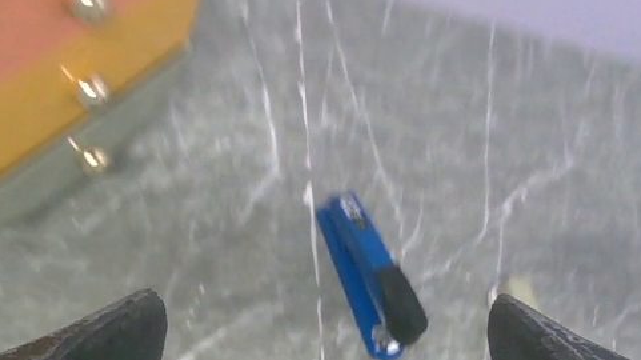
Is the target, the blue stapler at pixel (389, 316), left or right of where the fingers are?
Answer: right
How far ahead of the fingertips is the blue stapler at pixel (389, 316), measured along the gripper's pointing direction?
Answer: about 163 millimeters
